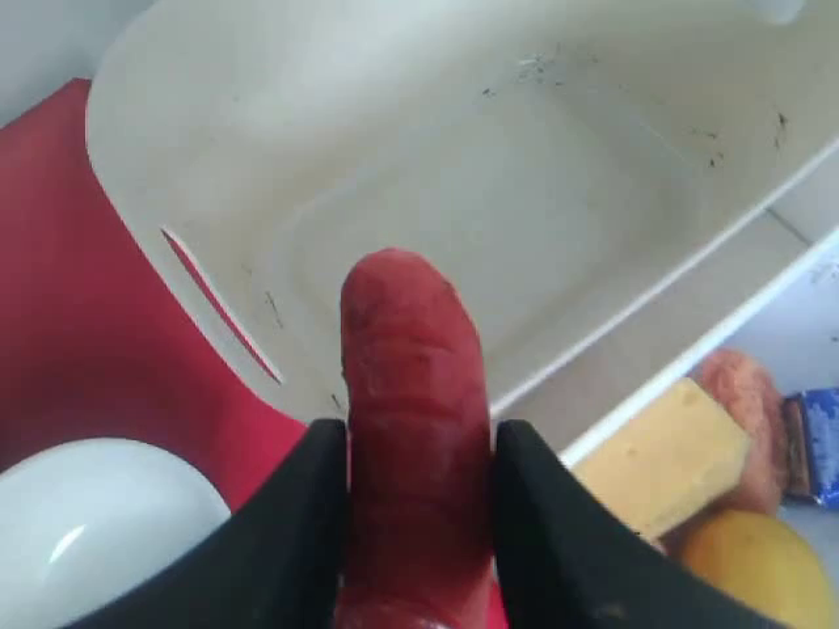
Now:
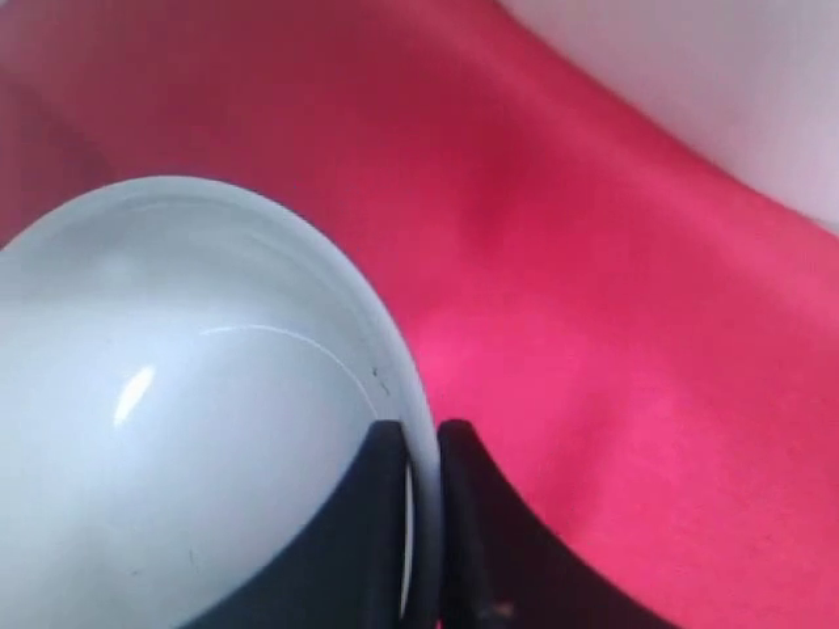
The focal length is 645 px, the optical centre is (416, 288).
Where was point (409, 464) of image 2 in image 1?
on the gripper
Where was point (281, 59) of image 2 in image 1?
[83, 278]
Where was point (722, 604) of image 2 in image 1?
out of view
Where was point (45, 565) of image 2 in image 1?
out of view
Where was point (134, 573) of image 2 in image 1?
out of view
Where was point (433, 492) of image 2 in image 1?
on the gripper
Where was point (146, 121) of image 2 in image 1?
out of view
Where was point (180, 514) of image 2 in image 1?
out of view
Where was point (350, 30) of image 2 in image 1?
[136, 271]
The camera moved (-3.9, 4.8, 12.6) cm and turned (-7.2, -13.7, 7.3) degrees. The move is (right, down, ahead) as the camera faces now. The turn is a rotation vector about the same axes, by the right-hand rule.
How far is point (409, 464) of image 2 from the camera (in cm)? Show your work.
Same point in image 1: it moves with the camera, so can't triangulate
Depth ≈ 9.9 cm
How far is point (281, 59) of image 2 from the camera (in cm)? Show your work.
Same point in image 1: (83, 278)
Lens distortion: small
Corrected for the turn = (83, 278) rotated by (7.2, 13.7, -7.3) degrees = (255, 230)
Parallax in y = 230 − 59 = 171 px
Pixels from centre = 230 − 288 = -58 px
Depth = (focal length × move down − pixels from centre × move ahead) ÷ parallax = (645 × 4.8 − (-58) × 12.6) ÷ 171 = (3096 − (-730.8)) ÷ 171 = 3826.8 ÷ 171 = 22.4 cm
